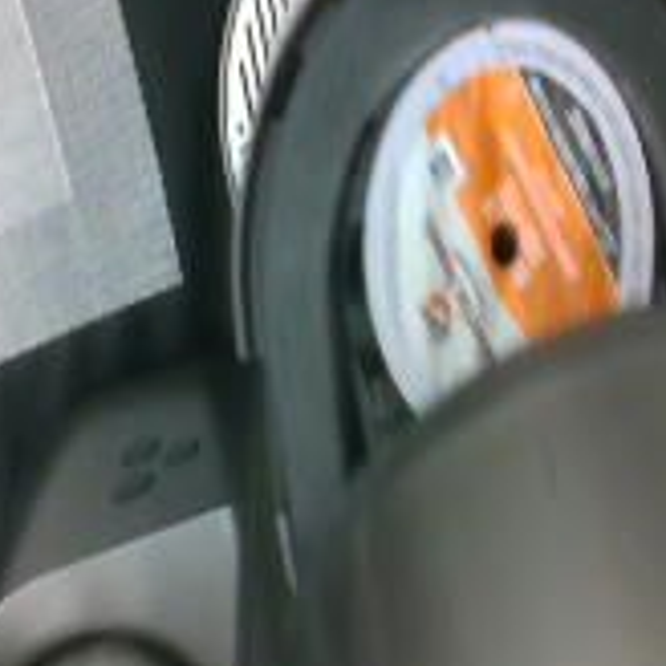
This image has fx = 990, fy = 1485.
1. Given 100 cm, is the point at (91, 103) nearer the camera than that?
Yes
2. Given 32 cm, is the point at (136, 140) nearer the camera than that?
No
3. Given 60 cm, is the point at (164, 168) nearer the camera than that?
Yes
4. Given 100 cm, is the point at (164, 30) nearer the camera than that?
Yes
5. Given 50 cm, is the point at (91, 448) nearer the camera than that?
Yes
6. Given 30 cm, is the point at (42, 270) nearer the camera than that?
No
